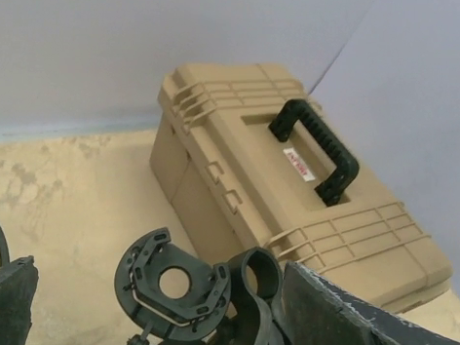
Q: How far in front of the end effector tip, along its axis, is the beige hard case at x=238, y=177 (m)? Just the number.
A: 0.294
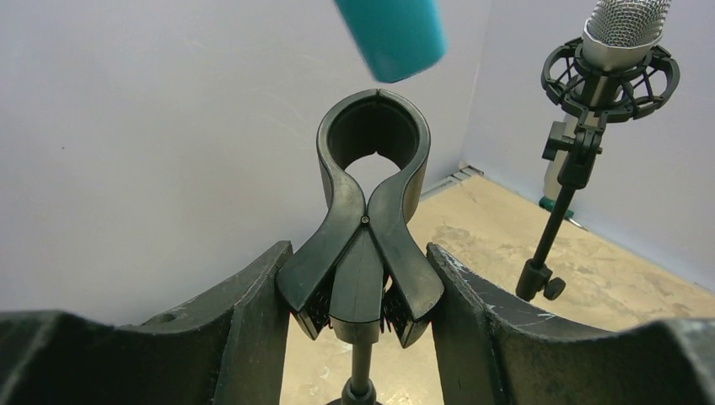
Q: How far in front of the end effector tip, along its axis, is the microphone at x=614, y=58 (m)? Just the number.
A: 0.172
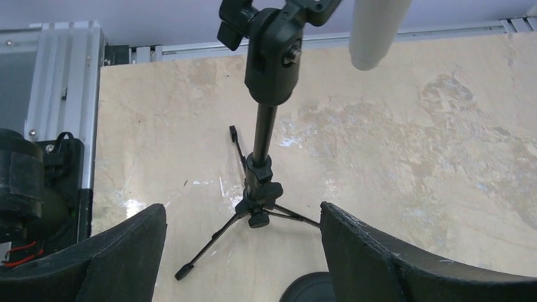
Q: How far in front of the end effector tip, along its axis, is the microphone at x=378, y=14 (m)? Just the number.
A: 0.119
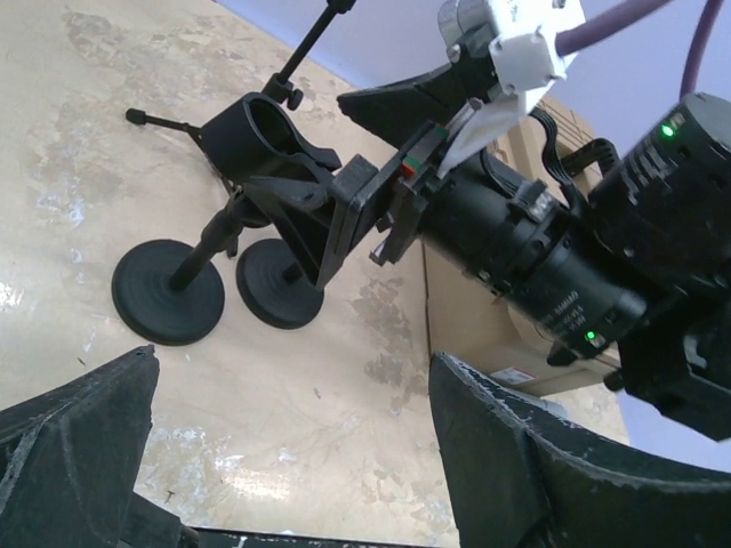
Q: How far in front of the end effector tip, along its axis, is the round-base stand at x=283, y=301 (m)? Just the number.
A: 0.261
